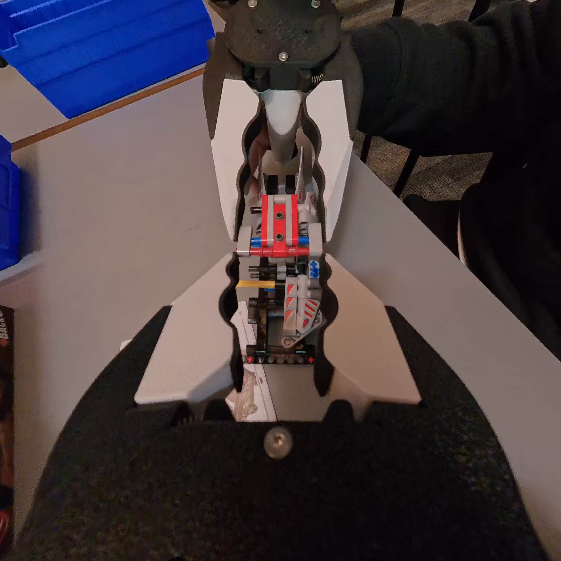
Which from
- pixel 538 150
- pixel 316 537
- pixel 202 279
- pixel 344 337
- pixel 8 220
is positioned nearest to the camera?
pixel 316 537

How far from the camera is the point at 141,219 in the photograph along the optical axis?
29.1 cm

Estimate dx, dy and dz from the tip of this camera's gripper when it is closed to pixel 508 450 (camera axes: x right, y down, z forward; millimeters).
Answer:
(162, 135, 14)

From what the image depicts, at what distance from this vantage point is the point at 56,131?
386mm

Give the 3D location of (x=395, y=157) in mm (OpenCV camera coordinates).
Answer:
(620, -664, 1269)

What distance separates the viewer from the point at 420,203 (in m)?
0.362

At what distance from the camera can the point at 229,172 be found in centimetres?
14.8

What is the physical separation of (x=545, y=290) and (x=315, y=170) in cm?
23.4

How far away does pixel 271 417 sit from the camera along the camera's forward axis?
19.0 centimetres

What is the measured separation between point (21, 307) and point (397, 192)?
94.6cm

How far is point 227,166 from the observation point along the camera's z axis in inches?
5.81

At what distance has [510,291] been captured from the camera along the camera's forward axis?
23.5 cm

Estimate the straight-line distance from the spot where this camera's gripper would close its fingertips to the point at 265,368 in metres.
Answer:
0.107

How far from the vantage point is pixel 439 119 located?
0.258 metres

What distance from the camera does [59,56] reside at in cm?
33.2

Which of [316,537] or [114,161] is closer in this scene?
[316,537]

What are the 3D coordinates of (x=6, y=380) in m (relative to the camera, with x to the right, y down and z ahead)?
(-0.256, 0.094, 0.220)

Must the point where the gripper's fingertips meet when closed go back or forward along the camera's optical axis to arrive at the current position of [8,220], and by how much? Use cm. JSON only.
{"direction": "forward", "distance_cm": 12.9}

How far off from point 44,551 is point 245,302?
0.642ft

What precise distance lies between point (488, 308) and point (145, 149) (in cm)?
45.7

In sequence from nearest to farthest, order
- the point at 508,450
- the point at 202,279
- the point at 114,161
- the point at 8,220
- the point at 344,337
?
the point at 344,337 < the point at 202,279 < the point at 508,450 < the point at 8,220 < the point at 114,161

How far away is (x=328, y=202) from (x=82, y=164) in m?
0.396

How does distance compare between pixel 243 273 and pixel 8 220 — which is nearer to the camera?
pixel 243 273

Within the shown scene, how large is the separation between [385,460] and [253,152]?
0.225 m

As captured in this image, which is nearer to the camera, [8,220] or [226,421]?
[226,421]

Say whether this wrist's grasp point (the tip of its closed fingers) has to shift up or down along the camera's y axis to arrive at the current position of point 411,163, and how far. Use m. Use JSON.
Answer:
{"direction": "up", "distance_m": 0.338}

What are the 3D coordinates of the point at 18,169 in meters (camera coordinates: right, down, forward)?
(-0.390, -0.165, 0.351)
